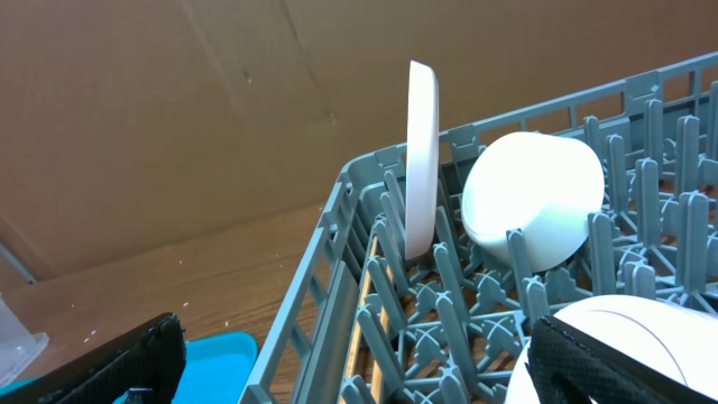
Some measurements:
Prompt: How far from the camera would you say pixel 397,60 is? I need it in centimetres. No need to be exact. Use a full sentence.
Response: Along the camera's viewing axis, pixel 397,60 is 54 cm out.

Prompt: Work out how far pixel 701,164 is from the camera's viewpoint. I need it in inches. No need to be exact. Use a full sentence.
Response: Relative to the camera, pixel 701,164 sits at a depth of 13 in.

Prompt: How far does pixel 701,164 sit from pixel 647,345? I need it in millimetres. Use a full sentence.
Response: As the crow flies, pixel 647,345 to pixel 701,164 is 300 mm.

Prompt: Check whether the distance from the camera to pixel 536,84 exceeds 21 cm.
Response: yes

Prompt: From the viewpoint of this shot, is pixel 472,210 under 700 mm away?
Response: yes

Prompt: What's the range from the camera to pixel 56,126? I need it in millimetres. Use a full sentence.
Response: Pixel 56,126 appears at a camera distance of 664 mm.

